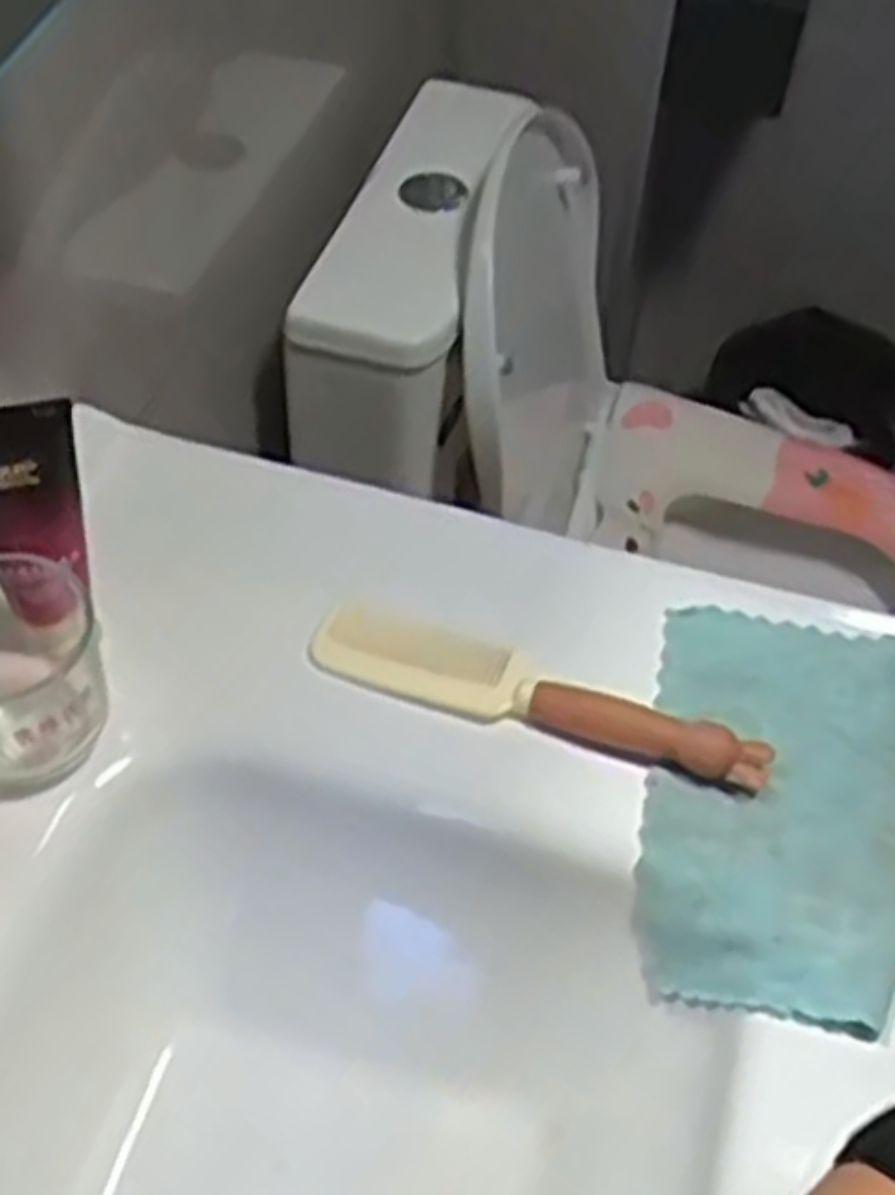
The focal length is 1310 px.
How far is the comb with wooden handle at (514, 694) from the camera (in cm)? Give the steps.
Endpoints: (315, 634), (772, 763)
Real span: about 23.0 cm
Span in pixels = sqrt((772 - 315)^2 + (763 - 634)^2) = 475 px
Depth = focal length * real span / span in pixels = 1310 * 23.0 / 475 = 63.4 cm
